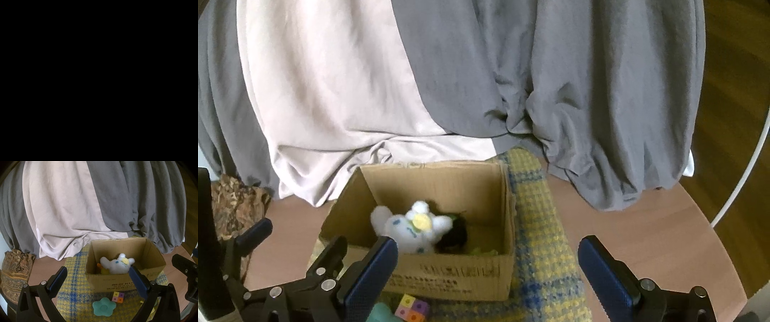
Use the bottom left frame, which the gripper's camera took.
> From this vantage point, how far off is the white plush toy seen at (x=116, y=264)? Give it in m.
0.229 m
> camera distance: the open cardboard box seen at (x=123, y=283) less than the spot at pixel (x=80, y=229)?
yes
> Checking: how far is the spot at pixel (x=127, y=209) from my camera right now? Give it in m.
0.359 m
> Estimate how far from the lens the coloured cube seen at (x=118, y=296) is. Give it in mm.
221 mm
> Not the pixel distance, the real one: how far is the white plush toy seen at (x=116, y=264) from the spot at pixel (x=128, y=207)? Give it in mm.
305 mm
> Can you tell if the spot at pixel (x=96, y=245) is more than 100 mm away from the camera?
yes
